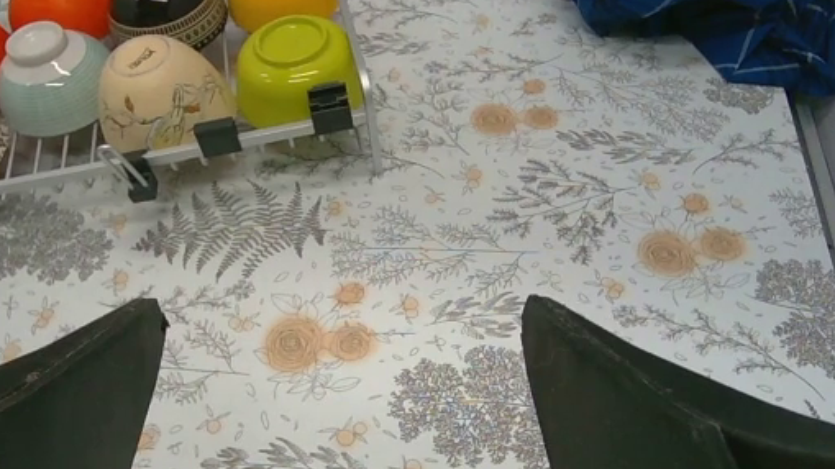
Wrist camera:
**How far do the fingertips need to slide left or right to match up with the floral cloth near (340, 459)? No need to be exact. Reply in plain English.**
The lateral move that lines the hand up with the floral cloth near (340, 459) is 3 mm to the left.

**How far forward along the gripper's pointing direction does the floral cloth near (340, 459) sit relative to the gripper's fingertips? No need to be exact. Reply in plain English.**
The fingertips would come level with the floral cloth near (340, 459) after a forward move of 69 mm.

